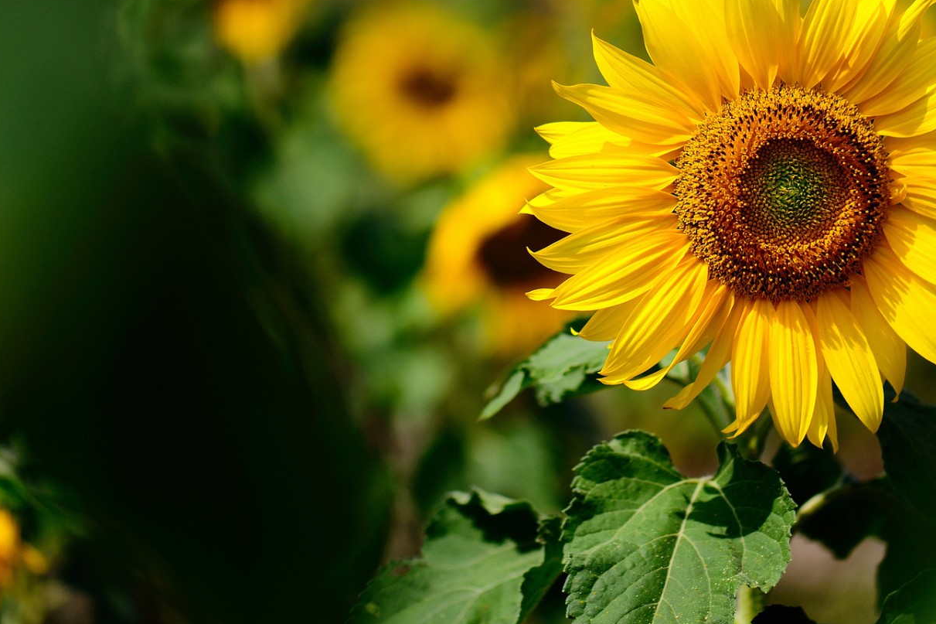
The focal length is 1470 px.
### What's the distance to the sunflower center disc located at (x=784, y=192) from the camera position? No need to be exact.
roughly 18 inches

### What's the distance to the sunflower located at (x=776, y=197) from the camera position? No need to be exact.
roughly 18 inches

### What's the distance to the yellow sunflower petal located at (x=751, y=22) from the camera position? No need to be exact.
roughly 17 inches

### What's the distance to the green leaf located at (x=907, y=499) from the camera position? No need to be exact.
roughly 17 inches

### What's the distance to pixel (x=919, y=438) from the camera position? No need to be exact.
roughly 17 inches

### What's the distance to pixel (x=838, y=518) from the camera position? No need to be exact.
roughly 19 inches

